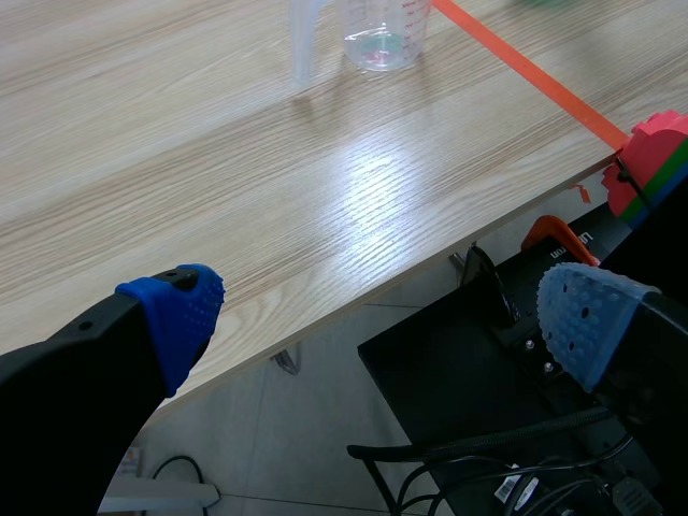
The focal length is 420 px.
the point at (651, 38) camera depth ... 39 cm
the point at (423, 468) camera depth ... 44 cm
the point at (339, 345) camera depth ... 103 cm
